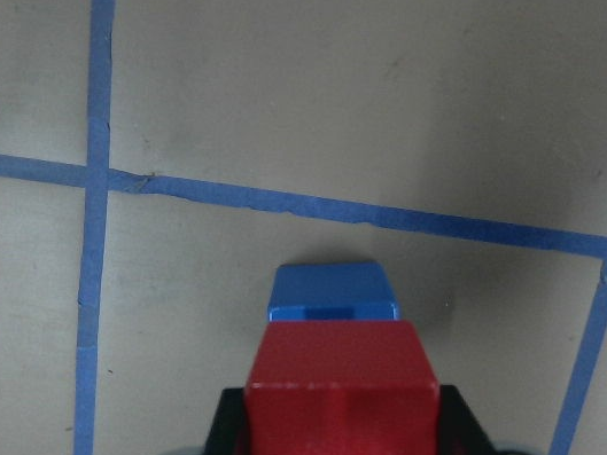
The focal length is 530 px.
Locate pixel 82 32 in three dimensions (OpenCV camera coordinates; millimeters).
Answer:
(-94, -83, 223)

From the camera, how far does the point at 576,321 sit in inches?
9.87

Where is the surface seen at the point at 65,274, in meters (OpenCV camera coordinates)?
(-0.112, 0.022, 0.250)

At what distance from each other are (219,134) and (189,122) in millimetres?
14

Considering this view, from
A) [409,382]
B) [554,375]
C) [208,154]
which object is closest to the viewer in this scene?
[409,382]

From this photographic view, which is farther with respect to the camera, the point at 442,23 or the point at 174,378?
the point at 174,378

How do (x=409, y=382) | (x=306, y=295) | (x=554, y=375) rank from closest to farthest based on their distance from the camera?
(x=409, y=382) → (x=306, y=295) → (x=554, y=375)

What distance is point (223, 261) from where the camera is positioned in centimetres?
24.7

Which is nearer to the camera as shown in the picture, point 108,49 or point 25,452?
point 108,49

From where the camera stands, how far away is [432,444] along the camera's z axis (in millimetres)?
135

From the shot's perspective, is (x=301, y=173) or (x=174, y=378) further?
(x=174, y=378)

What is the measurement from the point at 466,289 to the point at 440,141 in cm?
7.0

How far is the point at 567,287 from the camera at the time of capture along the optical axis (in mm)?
247

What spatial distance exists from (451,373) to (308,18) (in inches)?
6.97

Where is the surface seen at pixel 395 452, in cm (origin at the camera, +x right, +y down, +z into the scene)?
(2.3, 5.7, 13.6)

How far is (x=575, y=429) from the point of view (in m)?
0.27

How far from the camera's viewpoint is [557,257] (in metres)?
0.24

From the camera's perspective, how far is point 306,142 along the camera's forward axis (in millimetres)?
233

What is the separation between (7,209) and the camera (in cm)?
24.3

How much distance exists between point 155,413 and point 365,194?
15.2 cm

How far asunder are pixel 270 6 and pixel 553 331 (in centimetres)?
19.7

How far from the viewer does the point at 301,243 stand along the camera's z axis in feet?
0.80

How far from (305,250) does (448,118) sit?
0.09 meters
